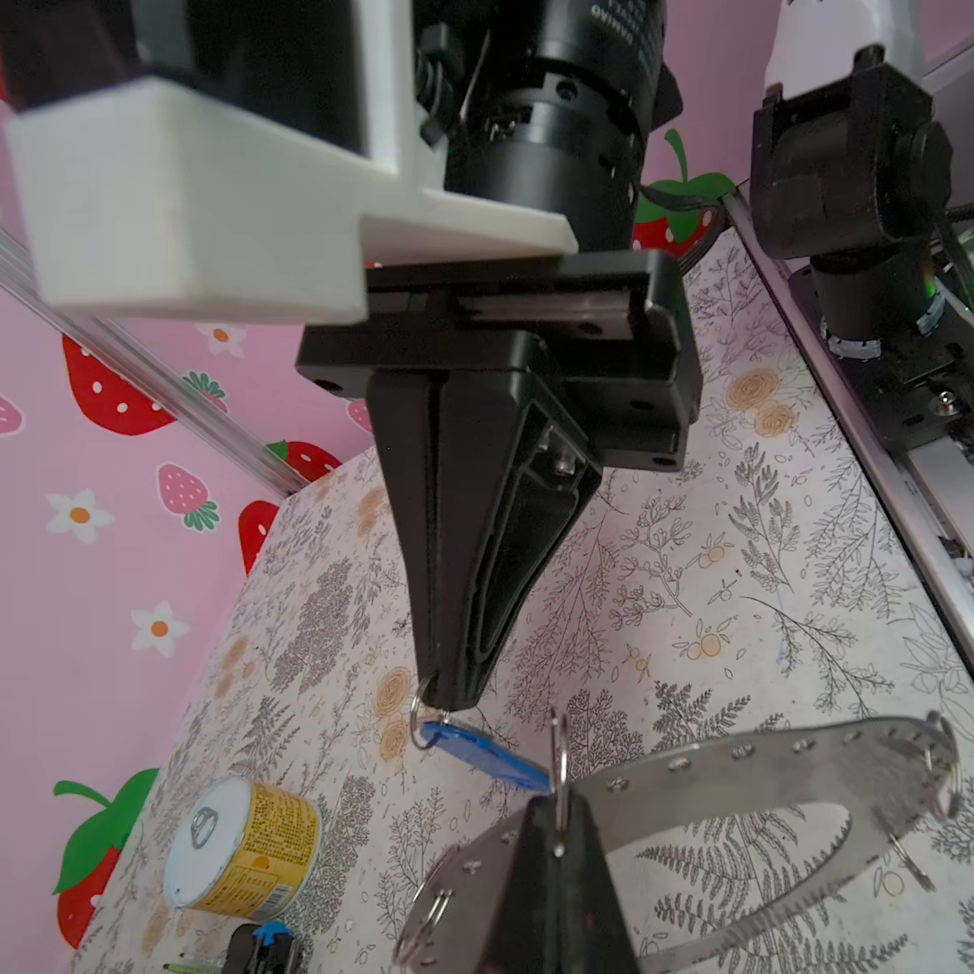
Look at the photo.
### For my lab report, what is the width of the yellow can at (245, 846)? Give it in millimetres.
That'd be about 95 mm.

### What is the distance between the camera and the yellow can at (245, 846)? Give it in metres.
Approximately 0.346 m.

